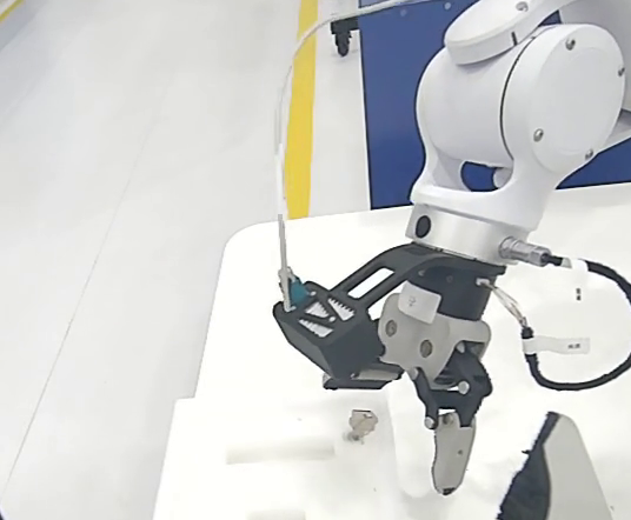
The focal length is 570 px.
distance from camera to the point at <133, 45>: 336 cm.
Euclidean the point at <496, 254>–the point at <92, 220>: 190 cm.
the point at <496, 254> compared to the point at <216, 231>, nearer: The point at <496, 254>.
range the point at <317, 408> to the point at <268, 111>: 209 cm.
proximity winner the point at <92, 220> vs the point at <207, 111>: The point at <92, 220>.
